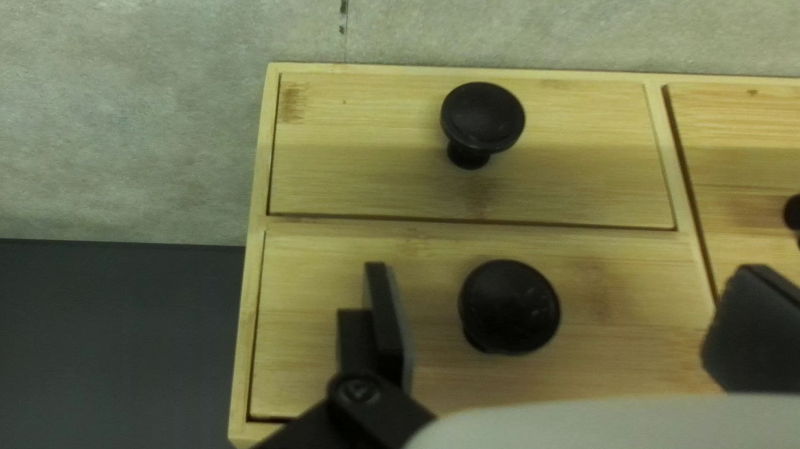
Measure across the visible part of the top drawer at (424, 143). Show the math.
Actual size ≈ 15.2 cm
Opposite edges: (274, 138), (658, 152)
Apparent size = sqrt((658 - 274)^2 + (152 - 138)^2) = 384 px
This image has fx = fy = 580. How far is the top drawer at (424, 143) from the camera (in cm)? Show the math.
Distance from the camera = focal length * actual size / apparent size = 580 * 15.2 / 384 = 23.0 cm
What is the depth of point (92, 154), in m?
0.333
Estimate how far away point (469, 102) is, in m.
0.211
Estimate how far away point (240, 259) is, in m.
0.462
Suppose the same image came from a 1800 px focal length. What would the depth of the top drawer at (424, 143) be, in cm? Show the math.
Distance from the camera = focal length * actual size / apparent size = 1800 * 15.2 / 384 = 71.2 cm
